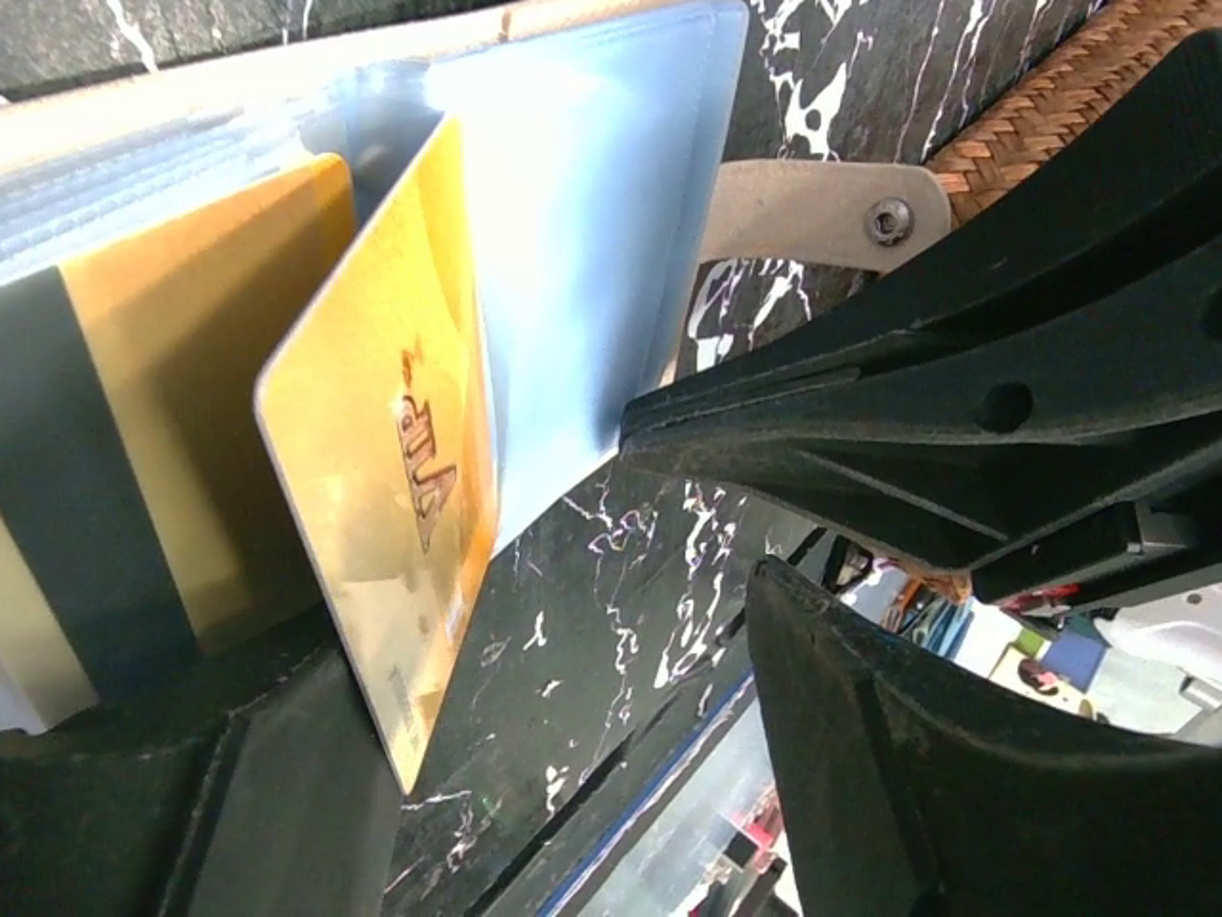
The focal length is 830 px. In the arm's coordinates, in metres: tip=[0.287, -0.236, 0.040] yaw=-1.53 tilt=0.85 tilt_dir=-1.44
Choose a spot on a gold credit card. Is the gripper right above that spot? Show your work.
Gold credit card: pixel (42, 405)
Where the gripper would land: (507, 508)
Gap right in the picture: about -0.057 m
Gap up in the picture: about 0.065 m
Picture right, in the arm's axes = (cos(yaw), sin(yaw)) = (cos(-1.53), sin(-1.53)) = (0.041, -0.999)
Picture up, in the arm's axes = (-sin(yaw), cos(yaw)) = (0.999, 0.041)
Move = gap right * picture right + gap up * picture up = -0.057 * (0.041, -0.999) + 0.065 * (0.999, 0.041) = (0.063, 0.060) m
Target = tip + move = (0.287, -0.236) + (0.063, 0.060) = (0.350, -0.176) m
Length of the move = sqrt(0.063^2 + 0.060^2) = 0.087 m
Lined up (within 0.02 m)? 0.087 >= 0.02, so no
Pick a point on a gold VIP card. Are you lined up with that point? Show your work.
Gold VIP card: pixel (373, 400)
Where the gripper would land: (507, 508)
Gap right in the picture: about -0.032 m
Gap up in the picture: about 0.059 m
Picture right, in the arm's axes = (cos(yaw), sin(yaw)) = (cos(-1.53), sin(-1.53)) = (0.041, -0.999)
Picture up, in the arm's axes = (-sin(yaw), cos(yaw)) = (0.999, 0.041)
Move = gap right * picture right + gap up * picture up = -0.032 * (0.041, -0.999) + 0.059 * (0.999, 0.041) = (0.058, 0.034) m
Target = tip + move = (0.287, -0.236) + (0.058, 0.034) = (0.345, -0.202) m
Length of the move = sqrt(0.058^2 + 0.034^2) = 0.067 m
Lined up (within 0.02 m)? 0.067 >= 0.02, so no
